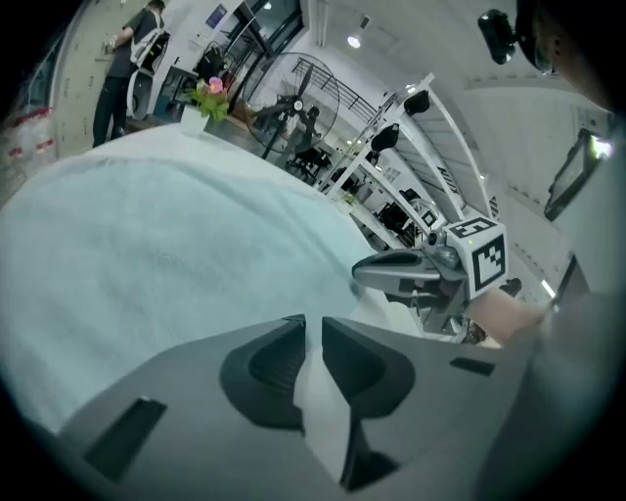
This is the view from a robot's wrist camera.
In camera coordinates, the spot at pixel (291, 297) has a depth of 16.2 centimetres.
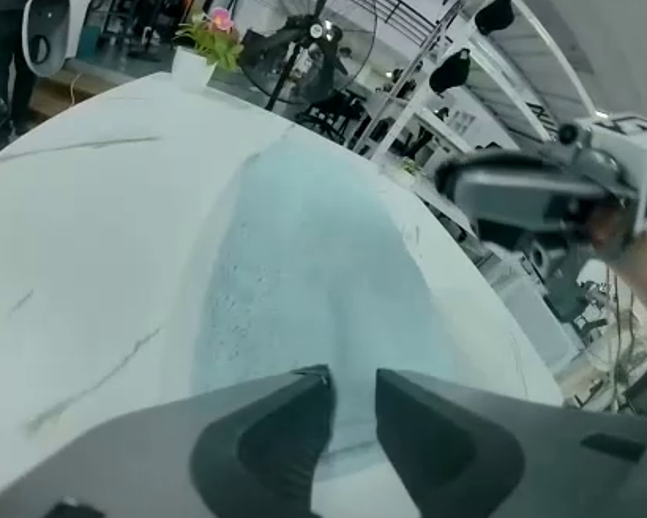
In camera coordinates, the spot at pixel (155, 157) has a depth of 19.5 centimetres.
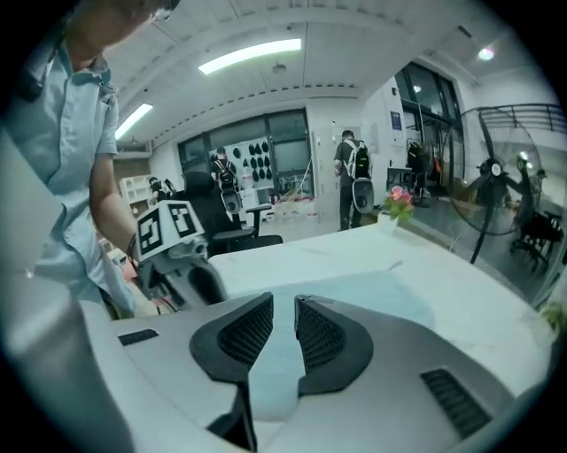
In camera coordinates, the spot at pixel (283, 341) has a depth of 16.0 centimetres.
